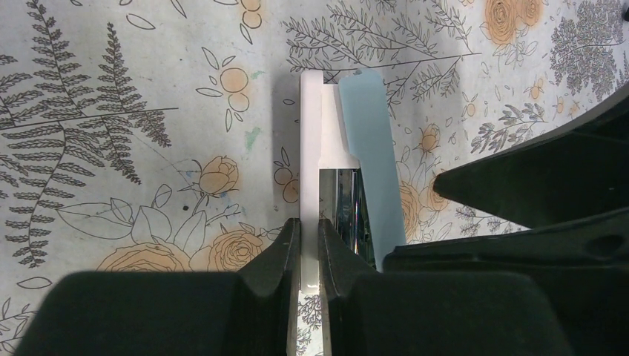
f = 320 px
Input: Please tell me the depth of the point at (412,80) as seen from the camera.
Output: Maybe 199 mm.
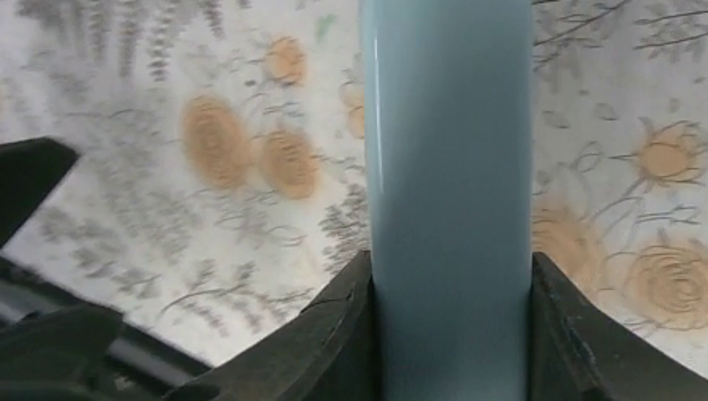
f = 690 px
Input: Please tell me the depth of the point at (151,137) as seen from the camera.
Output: Maybe 317 mm.
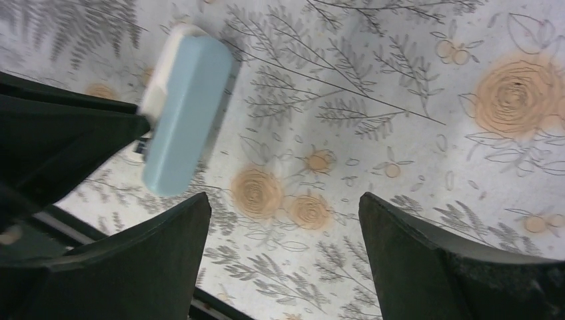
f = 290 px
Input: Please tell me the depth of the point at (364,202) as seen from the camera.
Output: Maybe 142 mm.
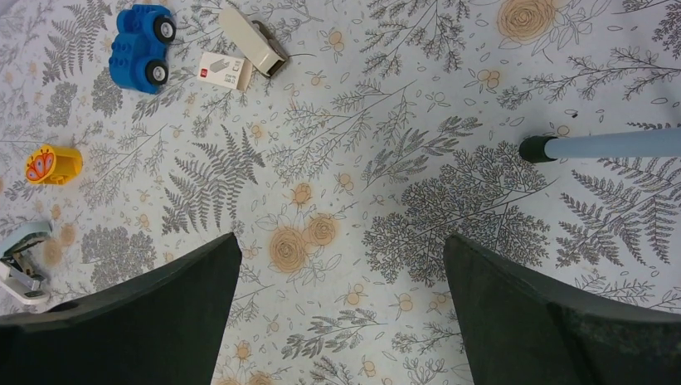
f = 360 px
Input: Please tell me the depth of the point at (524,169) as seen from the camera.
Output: Maybe 270 mm.
